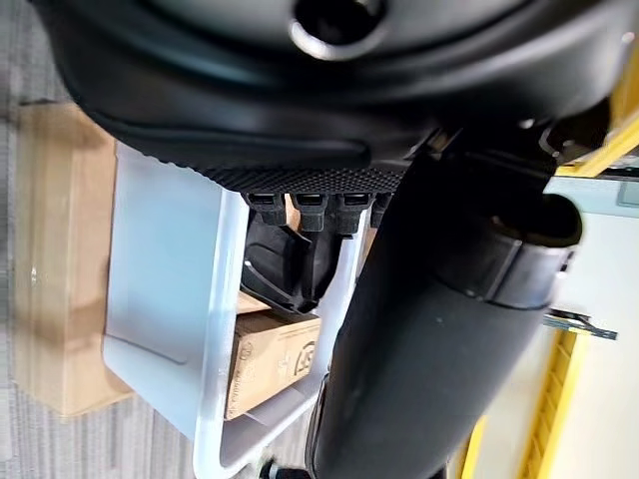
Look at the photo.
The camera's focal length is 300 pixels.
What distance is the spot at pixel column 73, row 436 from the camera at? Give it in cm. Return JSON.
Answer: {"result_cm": 67.0}
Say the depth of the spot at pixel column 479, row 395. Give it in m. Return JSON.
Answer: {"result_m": 0.065}
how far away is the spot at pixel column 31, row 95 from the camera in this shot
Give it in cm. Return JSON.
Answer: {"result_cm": 50.8}
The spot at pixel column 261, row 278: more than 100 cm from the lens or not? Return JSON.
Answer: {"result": false}
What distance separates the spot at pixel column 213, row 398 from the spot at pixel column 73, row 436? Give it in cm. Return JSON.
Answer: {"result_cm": 56.6}
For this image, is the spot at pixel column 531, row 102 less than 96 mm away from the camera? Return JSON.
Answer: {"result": true}
